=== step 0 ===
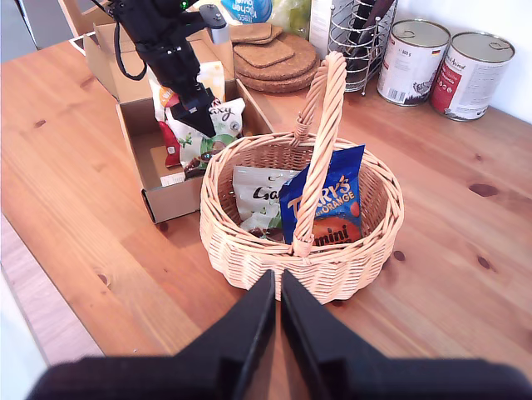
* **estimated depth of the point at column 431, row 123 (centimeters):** 68
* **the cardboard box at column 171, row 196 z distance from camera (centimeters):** 48
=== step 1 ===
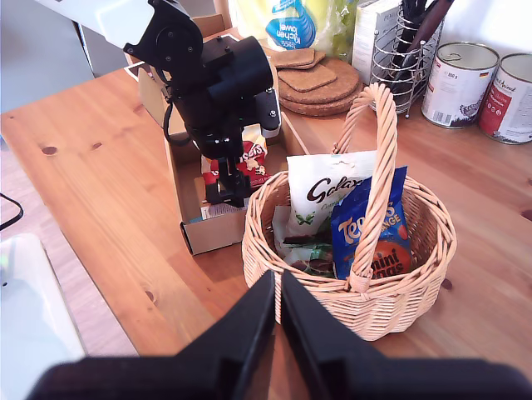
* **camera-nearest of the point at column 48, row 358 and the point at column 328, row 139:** point at column 48, row 358
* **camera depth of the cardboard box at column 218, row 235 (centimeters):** 50
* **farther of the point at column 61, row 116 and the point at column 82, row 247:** point at column 61, row 116
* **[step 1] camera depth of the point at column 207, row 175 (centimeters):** 55
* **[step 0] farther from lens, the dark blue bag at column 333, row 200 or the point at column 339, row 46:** point at column 339, row 46
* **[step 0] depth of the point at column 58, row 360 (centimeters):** 39
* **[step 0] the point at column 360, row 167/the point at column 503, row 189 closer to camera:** point at column 360, row 167
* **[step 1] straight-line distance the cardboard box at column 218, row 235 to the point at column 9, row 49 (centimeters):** 139
